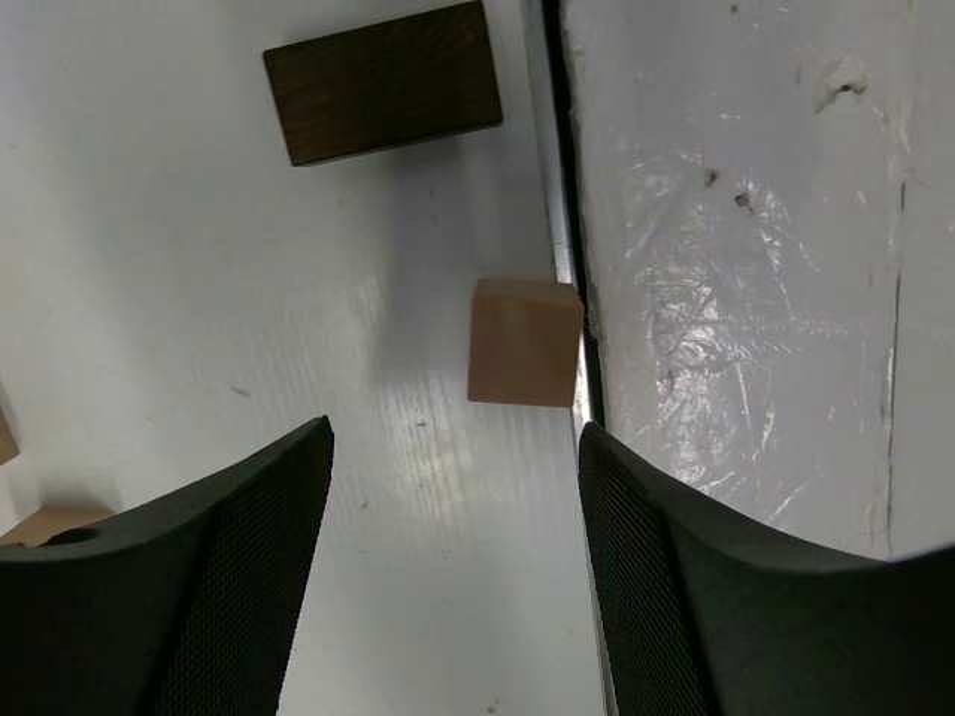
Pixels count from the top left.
- If a zoomed-in crop is centered on the tan block seen at (51, 521) and I want it on the dark brown block seen at (406, 81) instead, which way do I slide the crop, left or right?
- Right
- If this photo were printed on clear film and viewed from the front, would the tan block seen at (51, 521) be on the left or right of the dark brown block seen at (406, 81)?
- Left
